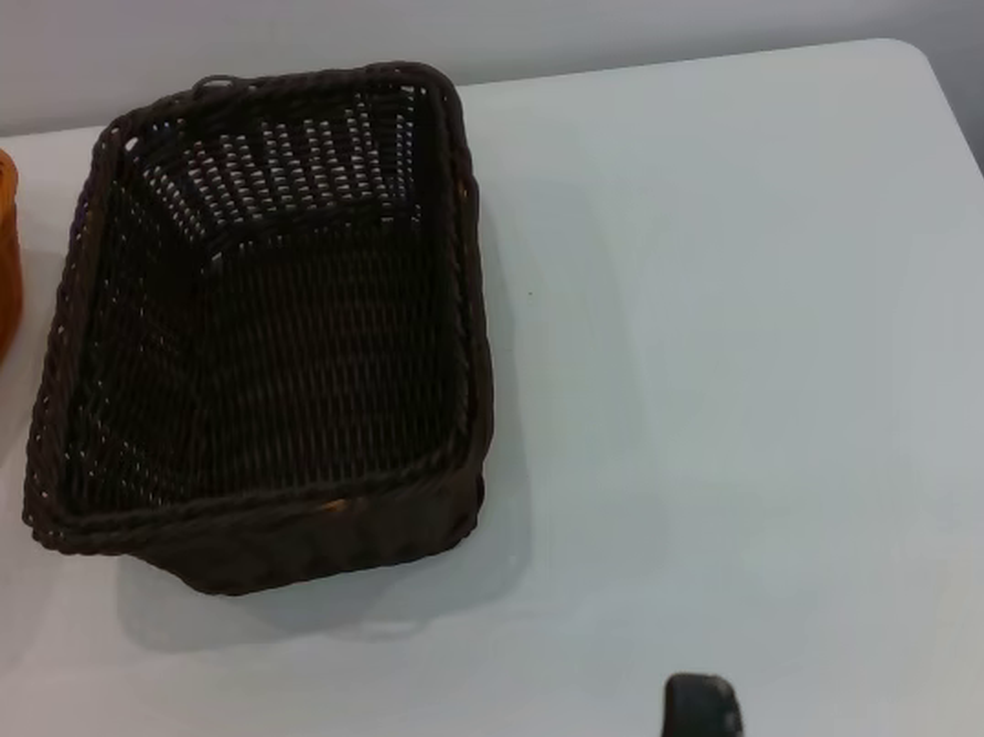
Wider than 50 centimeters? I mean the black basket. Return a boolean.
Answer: false
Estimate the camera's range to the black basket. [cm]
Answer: 61.1
